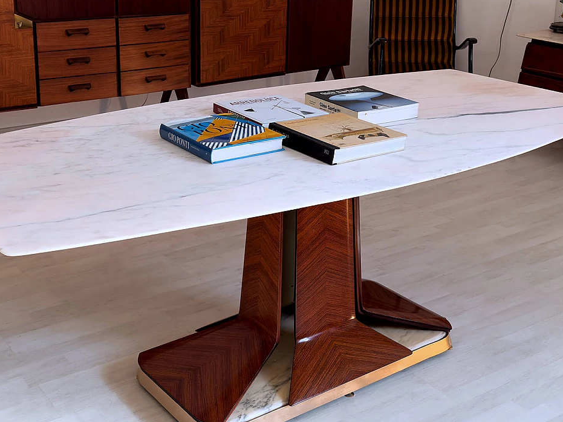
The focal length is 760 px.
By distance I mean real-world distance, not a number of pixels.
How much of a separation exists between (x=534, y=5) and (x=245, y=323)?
3194mm

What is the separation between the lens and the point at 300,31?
432 cm

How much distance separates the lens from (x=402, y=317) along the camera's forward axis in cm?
230

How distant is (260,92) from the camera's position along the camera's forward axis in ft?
7.82

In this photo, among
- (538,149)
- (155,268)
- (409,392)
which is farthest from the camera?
(538,149)

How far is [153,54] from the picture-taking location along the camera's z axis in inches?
152

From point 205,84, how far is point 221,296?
179 cm

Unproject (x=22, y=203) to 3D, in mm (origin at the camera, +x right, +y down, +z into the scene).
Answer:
(-507, -15, 1480)

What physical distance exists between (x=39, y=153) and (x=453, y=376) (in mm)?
1294

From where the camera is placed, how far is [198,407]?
75.9 inches

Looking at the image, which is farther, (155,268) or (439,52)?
(439,52)

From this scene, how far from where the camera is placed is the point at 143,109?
2.22 m

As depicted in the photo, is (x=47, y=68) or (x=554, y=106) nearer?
(x=554, y=106)

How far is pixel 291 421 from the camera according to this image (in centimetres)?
199

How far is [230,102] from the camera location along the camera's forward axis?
7.13 feet

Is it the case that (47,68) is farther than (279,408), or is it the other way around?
(47,68)

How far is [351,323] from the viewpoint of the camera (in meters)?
2.17

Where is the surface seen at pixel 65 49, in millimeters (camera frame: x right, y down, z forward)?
(-1033, -772, 3584)

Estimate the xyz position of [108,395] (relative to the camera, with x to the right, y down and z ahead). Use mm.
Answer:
(-467, 498, 2067)

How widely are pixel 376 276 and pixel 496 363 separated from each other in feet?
2.01

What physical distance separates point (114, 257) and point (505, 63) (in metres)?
2.92

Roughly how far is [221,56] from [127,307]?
6.36ft

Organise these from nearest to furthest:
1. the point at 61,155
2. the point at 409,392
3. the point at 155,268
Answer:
the point at 61,155
the point at 409,392
the point at 155,268
